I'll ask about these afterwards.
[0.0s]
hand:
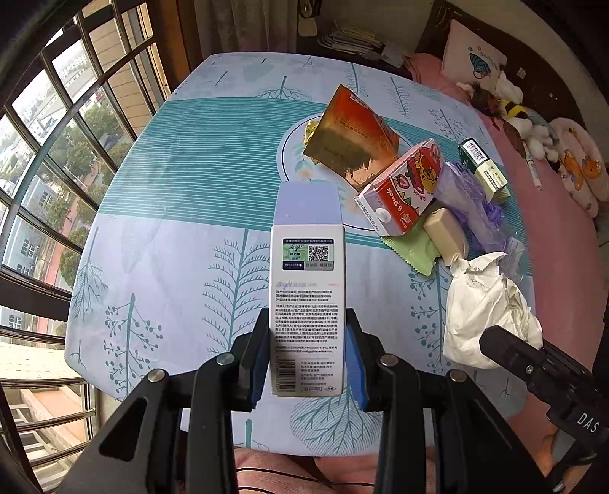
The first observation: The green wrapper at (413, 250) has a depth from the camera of 22 centimeters.
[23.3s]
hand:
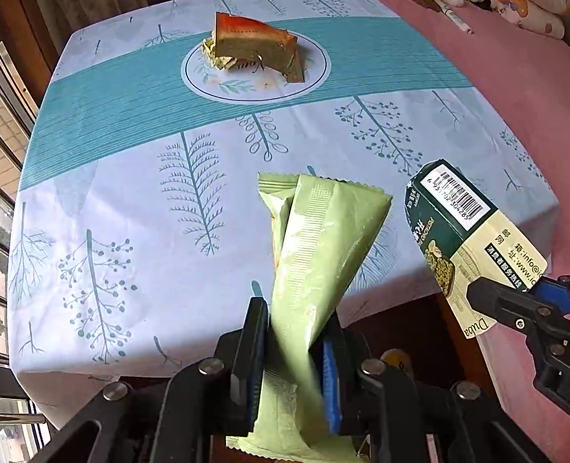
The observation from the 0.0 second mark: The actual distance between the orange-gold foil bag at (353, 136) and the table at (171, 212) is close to 22 centimeters.
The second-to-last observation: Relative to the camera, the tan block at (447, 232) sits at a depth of 20 centimeters.
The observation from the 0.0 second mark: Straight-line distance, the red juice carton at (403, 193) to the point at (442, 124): 28 centimeters.
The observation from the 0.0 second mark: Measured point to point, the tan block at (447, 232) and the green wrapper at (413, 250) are 4 centimeters apart.
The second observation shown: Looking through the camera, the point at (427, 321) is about 87 centimeters away.
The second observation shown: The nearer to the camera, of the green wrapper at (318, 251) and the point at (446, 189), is the green wrapper at (318, 251).
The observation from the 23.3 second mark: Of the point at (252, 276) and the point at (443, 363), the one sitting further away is the point at (443, 363).
